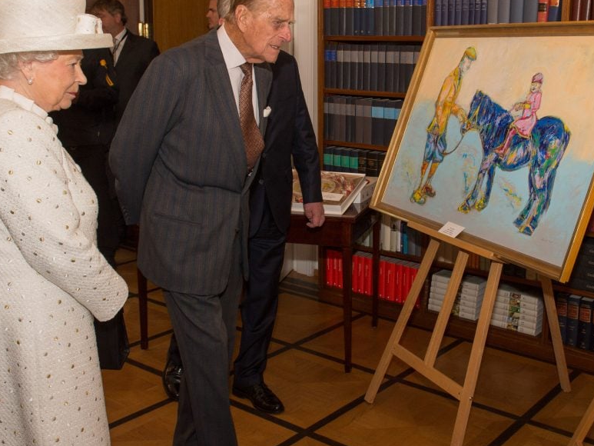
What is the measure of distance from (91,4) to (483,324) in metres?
3.99

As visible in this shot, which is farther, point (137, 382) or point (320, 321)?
point (320, 321)

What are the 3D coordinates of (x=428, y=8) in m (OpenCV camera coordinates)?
(0.69, -1.12, 4.09)

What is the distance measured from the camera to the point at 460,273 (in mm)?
3033

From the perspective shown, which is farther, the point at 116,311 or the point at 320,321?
the point at 320,321

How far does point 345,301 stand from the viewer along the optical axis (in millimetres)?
3598

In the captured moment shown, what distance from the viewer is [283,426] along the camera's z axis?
10.5 ft

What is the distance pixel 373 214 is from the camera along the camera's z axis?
4.03 m

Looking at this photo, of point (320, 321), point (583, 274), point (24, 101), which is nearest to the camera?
point (24, 101)

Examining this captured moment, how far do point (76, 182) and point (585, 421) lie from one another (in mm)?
1741

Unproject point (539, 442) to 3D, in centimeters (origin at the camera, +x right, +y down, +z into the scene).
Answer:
(94, 85, 305)

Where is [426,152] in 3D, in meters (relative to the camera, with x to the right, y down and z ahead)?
(0.53, -0.29, 3.20)

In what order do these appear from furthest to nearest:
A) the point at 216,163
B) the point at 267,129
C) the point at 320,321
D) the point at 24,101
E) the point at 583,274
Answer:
the point at 320,321
the point at 583,274
the point at 267,129
the point at 216,163
the point at 24,101

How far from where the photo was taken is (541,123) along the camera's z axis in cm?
272

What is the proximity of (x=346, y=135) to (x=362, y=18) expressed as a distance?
675 millimetres

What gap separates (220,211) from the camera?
2.42m

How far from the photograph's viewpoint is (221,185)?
7.91 feet

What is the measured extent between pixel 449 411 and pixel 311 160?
47.4 inches

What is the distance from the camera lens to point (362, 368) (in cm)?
376

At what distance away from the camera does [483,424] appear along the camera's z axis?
321 cm

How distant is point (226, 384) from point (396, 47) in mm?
2506

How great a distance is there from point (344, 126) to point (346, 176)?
830 mm

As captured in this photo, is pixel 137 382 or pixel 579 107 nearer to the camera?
pixel 579 107
